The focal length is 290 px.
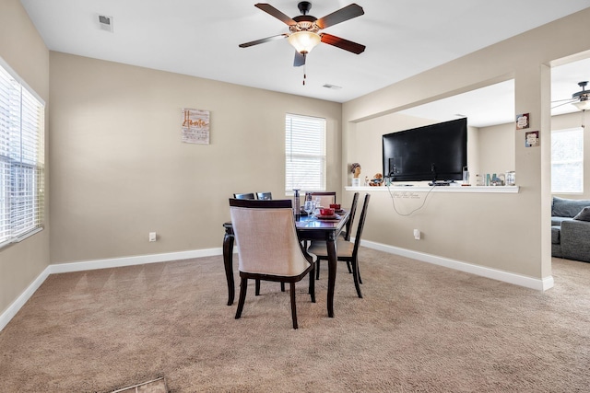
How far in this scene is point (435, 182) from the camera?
4016 millimetres

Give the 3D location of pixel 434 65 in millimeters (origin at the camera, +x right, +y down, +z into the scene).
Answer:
(1776, -1664, 3668)

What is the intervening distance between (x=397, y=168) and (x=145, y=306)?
12.3 feet

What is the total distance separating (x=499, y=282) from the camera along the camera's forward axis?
10.1ft

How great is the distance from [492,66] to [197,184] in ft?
12.7

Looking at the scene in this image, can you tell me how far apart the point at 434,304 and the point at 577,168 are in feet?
19.6

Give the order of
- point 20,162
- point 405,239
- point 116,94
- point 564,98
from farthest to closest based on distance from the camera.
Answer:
point 564,98, point 405,239, point 116,94, point 20,162

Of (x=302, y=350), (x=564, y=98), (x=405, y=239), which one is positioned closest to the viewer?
(x=302, y=350)

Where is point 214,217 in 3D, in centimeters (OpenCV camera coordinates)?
(-119, 31, 425)

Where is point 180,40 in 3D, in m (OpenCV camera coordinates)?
(-1.22, -1.66, 3.06)

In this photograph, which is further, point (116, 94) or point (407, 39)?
point (116, 94)

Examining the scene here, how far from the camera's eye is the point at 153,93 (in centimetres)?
383

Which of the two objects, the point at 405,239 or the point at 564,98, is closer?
the point at 405,239

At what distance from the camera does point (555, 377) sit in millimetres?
1504

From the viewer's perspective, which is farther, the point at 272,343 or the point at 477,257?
the point at 477,257

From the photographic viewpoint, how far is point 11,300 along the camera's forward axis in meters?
2.23

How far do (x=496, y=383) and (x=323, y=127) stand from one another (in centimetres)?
440

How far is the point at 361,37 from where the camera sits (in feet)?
9.82

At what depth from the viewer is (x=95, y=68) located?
3.51m

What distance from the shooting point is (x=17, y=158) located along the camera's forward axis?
7.93 ft

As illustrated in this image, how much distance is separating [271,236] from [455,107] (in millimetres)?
5465

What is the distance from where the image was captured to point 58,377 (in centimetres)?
151

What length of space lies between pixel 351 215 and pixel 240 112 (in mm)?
2615
